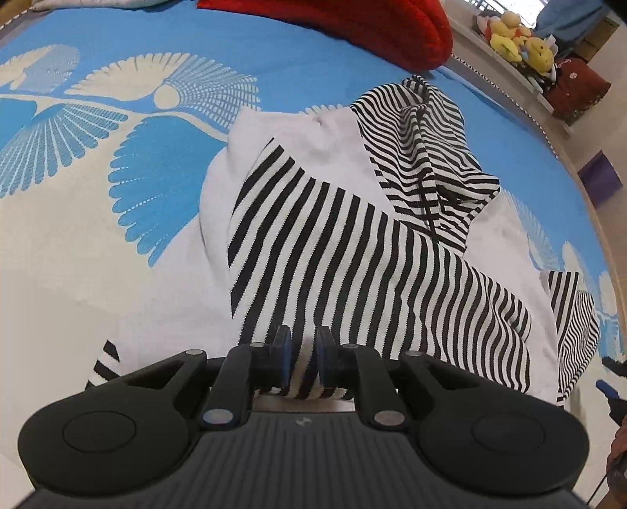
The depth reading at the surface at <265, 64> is 35.7 cm.
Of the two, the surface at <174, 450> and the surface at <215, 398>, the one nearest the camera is the surface at <174, 450>.
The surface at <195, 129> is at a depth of 25.9 cm.
